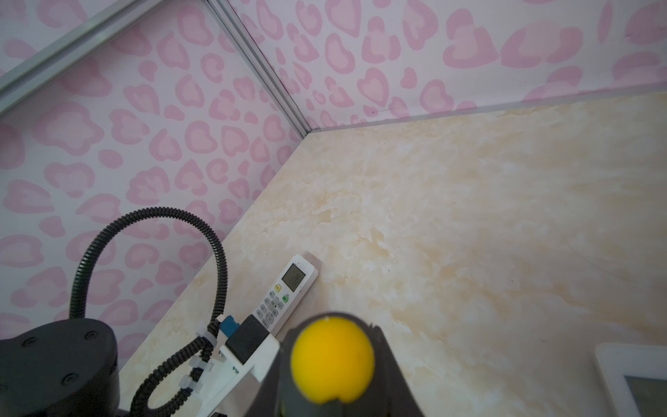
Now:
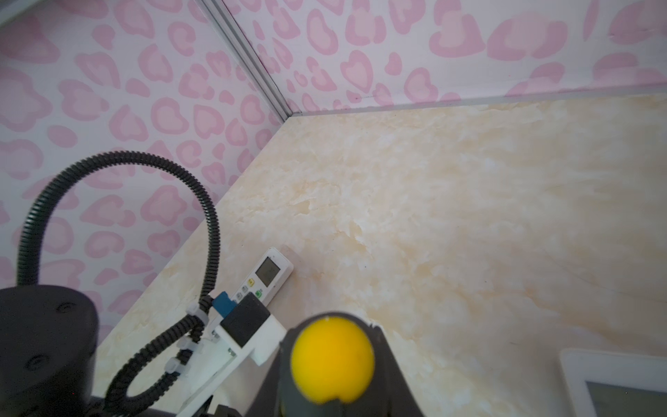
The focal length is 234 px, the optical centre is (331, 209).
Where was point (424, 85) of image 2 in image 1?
[439, 96]
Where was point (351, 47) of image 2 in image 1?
[367, 65]
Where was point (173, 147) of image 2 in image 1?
[203, 165]
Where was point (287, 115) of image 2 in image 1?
[306, 131]
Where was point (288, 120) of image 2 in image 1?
[307, 136]
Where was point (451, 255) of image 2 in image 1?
[475, 256]
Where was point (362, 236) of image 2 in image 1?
[384, 241]
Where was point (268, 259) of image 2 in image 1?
[293, 265]
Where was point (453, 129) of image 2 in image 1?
[470, 136]
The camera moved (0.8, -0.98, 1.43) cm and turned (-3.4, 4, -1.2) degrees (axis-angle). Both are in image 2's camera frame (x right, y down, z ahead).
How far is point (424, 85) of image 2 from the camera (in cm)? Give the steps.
Same point in image 1: (439, 96)
Lens distortion: small, but non-square pixels can throw off triangulation
Depth ≈ 39.1 cm
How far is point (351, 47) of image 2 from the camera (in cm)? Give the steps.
Same point in image 1: (367, 65)
Lens distortion: small, but non-square pixels can throw off triangulation
Depth ≈ 41.8 cm
